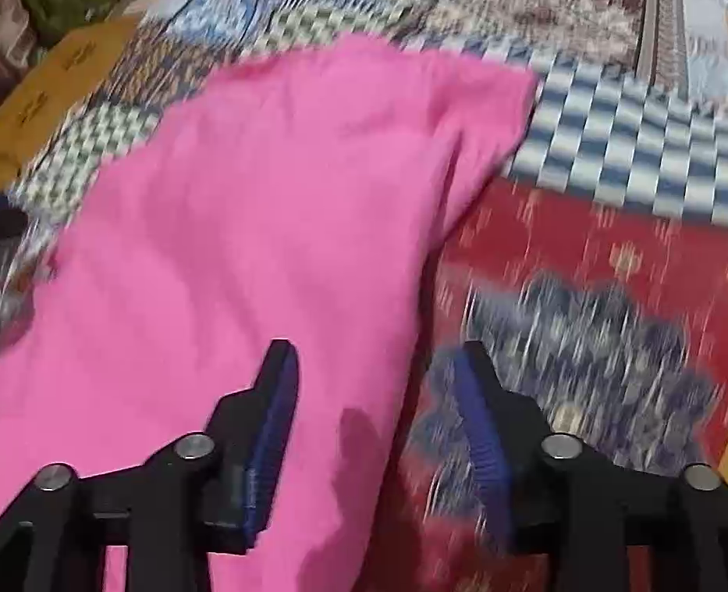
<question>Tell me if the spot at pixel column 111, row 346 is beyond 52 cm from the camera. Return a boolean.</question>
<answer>False</answer>
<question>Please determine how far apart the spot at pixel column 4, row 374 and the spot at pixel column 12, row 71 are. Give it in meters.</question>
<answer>I get 1.673 m.</answer>
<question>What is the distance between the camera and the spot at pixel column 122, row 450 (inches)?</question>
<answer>It's 7.7 in away.</answer>
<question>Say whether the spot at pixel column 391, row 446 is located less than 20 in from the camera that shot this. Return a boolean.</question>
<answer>True</answer>
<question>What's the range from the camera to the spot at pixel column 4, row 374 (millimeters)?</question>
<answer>It's roughly 234 mm from the lens.</answer>
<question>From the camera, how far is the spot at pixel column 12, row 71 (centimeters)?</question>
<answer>124.7 cm.</answer>
